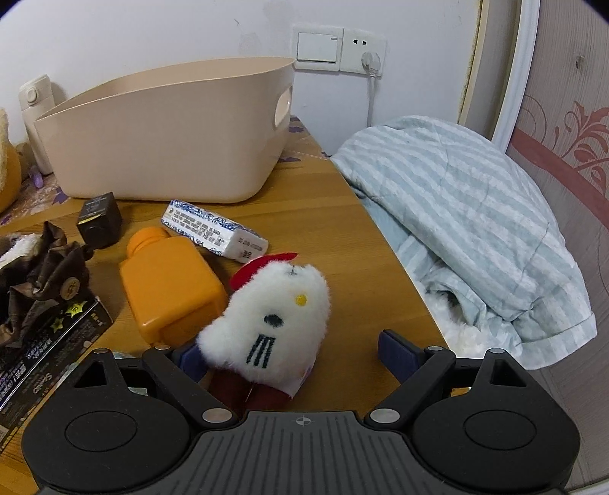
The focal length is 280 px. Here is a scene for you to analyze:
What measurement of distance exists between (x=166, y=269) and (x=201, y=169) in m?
0.107

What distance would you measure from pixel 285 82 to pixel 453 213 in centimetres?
21.6

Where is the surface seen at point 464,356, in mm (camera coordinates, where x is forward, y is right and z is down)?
(222, 150, 81)

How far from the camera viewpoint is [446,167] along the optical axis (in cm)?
29.6

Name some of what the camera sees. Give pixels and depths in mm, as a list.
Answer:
- red bow (255, 269): 146 mm
- blue-and-white packet (215, 232): 165 mm
- striped blanket (476, 213): 253 mm
- bin (171, 133): 186 mm
- orange bottle (171, 289): 137 mm
- small dark box (100, 221): 192 mm

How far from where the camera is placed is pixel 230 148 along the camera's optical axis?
0.662 feet

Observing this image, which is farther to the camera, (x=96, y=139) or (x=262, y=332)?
(x=96, y=139)

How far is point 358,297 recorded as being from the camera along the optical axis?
0.187 m

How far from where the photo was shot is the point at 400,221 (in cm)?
29.3

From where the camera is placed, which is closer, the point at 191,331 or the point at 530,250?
the point at 191,331

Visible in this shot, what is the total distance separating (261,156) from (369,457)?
0.231m

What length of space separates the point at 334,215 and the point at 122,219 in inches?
8.07

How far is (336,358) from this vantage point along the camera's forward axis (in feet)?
0.513

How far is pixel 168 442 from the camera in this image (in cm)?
4.5

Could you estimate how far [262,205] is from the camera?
0.256 m

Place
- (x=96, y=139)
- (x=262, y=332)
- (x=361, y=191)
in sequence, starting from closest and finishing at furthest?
(x=262, y=332) < (x=96, y=139) < (x=361, y=191)

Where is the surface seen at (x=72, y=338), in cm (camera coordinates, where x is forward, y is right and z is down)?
(13.2, -14.3, 4.4)

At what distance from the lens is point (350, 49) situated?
0.381m
